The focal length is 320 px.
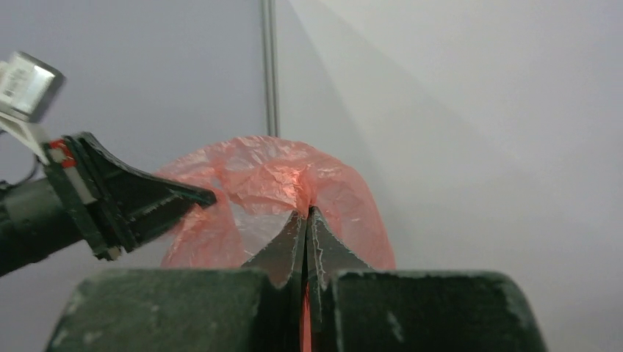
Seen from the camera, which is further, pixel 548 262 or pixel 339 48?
pixel 339 48

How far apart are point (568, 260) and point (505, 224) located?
0.104 m

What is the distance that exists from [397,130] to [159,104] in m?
0.550

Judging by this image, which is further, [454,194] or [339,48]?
[339,48]

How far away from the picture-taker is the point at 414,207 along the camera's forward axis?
70.4 cm

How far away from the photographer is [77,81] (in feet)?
2.090

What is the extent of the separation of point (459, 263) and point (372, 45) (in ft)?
1.638

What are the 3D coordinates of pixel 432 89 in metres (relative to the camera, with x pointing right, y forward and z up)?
(0.238, 0.616, 0.170)

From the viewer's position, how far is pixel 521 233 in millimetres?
557

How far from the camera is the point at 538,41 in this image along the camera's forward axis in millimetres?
482

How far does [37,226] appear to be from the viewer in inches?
8.74

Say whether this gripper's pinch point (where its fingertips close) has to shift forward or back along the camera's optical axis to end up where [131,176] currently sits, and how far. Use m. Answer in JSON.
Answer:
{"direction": "forward", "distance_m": 0.111}

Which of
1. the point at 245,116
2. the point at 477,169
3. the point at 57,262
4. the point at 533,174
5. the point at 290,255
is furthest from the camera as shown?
the point at 245,116

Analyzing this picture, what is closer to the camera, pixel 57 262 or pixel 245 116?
pixel 57 262

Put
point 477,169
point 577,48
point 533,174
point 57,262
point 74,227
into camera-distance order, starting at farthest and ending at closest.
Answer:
point 57,262 > point 477,169 > point 533,174 > point 577,48 > point 74,227

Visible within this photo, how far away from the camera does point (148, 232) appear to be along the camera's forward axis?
0.270 m

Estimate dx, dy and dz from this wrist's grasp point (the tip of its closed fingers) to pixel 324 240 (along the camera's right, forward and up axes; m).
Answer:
(0.006, -0.051, -0.003)

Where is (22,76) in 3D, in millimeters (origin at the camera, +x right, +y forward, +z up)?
(-197, 216, 69)

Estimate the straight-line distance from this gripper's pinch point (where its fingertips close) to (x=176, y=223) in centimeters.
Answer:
18.0

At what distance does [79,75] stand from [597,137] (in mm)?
914

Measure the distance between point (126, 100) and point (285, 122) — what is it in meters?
0.421

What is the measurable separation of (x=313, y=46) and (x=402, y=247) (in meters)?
0.546

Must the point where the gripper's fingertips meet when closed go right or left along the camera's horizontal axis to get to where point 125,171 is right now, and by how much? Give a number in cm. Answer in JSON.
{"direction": "left", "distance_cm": 14.7}

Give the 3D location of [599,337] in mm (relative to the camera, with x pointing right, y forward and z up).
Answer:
(465, 508, -259)

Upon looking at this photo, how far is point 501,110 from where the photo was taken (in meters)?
0.539

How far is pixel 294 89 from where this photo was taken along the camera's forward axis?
89.4cm

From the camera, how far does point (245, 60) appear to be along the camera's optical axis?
2.800 ft
